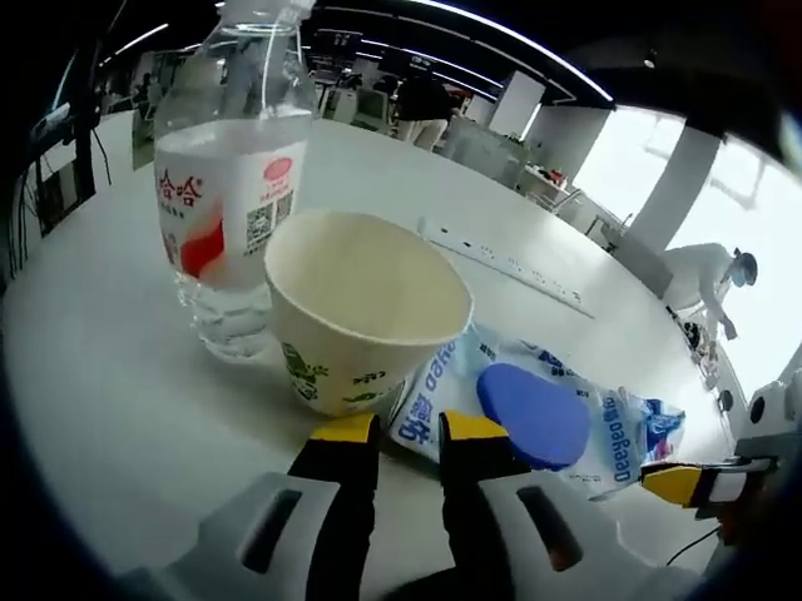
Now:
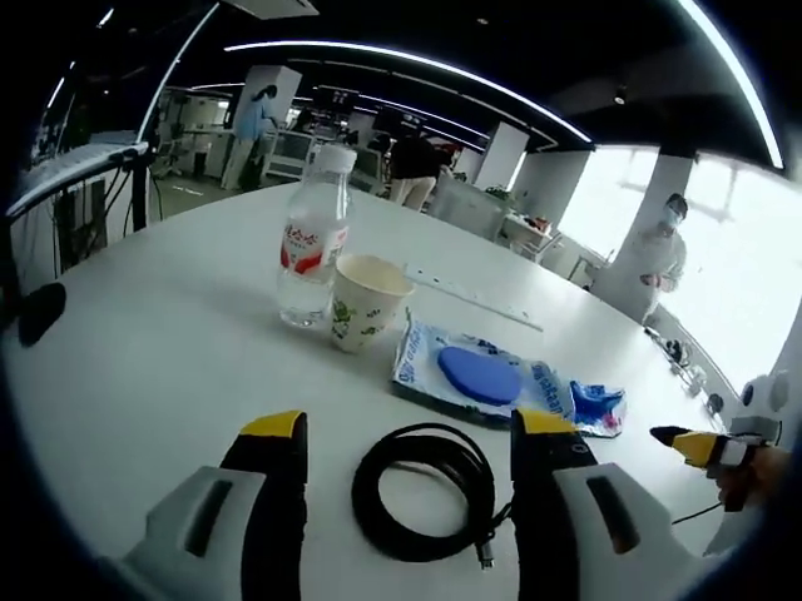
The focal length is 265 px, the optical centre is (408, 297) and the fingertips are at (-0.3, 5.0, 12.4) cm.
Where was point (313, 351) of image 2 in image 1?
[262, 413]
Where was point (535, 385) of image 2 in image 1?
[604, 430]
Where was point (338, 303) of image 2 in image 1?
[287, 347]
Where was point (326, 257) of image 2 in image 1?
[239, 231]
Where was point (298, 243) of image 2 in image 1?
[172, 206]
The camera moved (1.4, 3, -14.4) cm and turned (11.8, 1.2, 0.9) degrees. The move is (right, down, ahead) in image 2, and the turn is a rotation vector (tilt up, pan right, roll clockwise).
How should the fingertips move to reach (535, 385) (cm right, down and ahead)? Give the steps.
Match in image 1: (604, 430)
Lens distortion: too large to triangulate
Estimated depth ≈ 29.0 cm
Right of the camera ≈ 15.8 cm
Down from the camera ≈ 10.9 cm
Offset = (right, down, depth) - fingertips = (15.8, 10.9, 29.0) - (-0.3, 5.0, 12.4) = (16.1, 5.9, 16.6) cm
Would the fingertips close on that exact spot? no
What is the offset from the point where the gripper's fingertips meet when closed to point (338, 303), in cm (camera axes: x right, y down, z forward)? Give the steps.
Match in image 1: (287, 347)
Lens distortion: small
Corrected for the turn = (287, 347) rotated by (-11.8, -1.2, -0.9) degrees = (273, 410)
Shift in y = 410 - 303 = 107 px
Pixels from centre = 410 - 297 = 113 px
Depth = (focal length · move down - pixels from centre · move ahead) / shift = (265 · 3 - 113 · (-14.4)) / 107 = (795 - (-1627.2)) / 107 = 2422.2 / 107 = 22.6 cm
Right of the camera = (x - centre x) · depth / focal length = (338 - 408) · 22.6 / 265 = -6.0 cm
Down from the camera = (y - centre y) · depth / focal length = (303 - 297) · 22.6 / 265 = 0.5 cm
Offset = (right, down, depth) - fingertips = (-6.0, 0.5, 22.6) - (-0.3, 5.0, 12.4) = (-5.7, -4.5, 10.2) cm
Would the fingertips close on that exact spot? no
